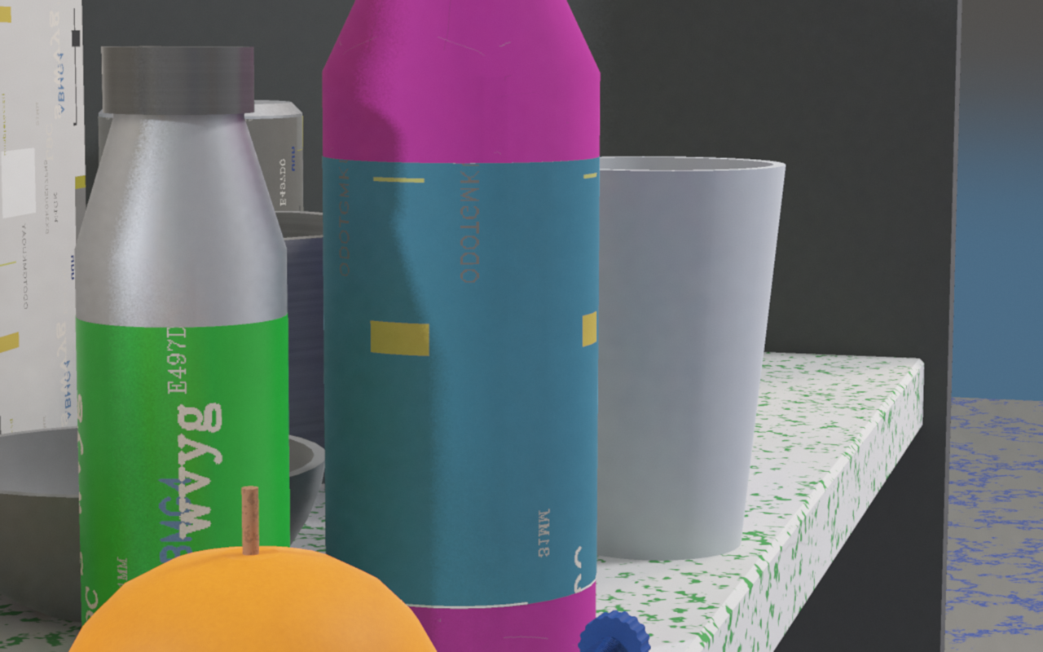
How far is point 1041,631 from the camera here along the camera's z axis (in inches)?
118.39

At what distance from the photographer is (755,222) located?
590mm

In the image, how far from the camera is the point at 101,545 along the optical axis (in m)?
0.457

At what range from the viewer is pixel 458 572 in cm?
48.7

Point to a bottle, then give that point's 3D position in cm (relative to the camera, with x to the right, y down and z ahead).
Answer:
(178,321), at (-6.6, -0.1, 44.6)

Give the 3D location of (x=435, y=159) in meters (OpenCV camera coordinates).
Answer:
(-0.018, -0.034, 0.476)

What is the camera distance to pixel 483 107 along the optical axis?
0.475 m

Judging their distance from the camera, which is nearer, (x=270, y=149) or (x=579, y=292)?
(x=579, y=292)

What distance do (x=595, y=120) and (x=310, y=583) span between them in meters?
0.182

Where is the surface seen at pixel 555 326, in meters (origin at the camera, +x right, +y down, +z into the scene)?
(0.007, 0.000, 0.488)

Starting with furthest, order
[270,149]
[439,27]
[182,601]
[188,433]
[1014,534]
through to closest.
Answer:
[1014,534] > [270,149] > [439,27] > [188,433] > [182,601]

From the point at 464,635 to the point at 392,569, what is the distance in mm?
21

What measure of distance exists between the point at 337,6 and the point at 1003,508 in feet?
9.593

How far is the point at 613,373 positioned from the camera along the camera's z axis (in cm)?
59.0

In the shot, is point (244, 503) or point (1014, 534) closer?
point (244, 503)

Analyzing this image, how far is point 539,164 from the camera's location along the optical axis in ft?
1.578

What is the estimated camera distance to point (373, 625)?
0.340 metres

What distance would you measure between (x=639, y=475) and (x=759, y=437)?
19.5cm
